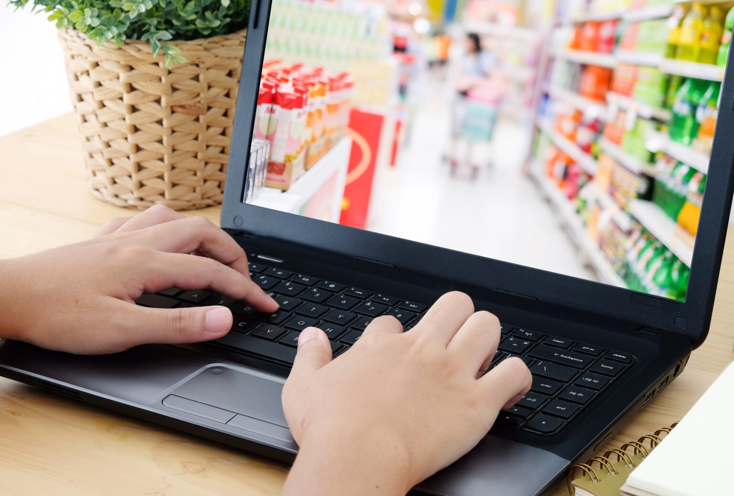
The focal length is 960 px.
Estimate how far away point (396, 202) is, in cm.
65.1
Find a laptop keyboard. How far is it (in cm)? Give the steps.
Location: (360, 306)
Edges: (144, 295), (610, 383)
Size in pixels = √((610 - 144)² + (383 - 295)²) = 474 px
Actual size ≈ 26.5 cm
Distance from the camera = focal length · actual size / size in pixels = 960 · 26.5 / 474 = 53.7 cm
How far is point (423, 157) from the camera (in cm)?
70.4
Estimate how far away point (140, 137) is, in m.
0.722
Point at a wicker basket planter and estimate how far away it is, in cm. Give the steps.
Location: (156, 118)
Edges: (75, 30), (219, 202)
Size in pixels = √((219 - 75)² + (202 - 30)²) = 224 px
Actual size ≈ 17.0 cm
Distance from the camera = focal length · actual size / size in pixels = 960 · 17.0 / 224 = 72.9 cm
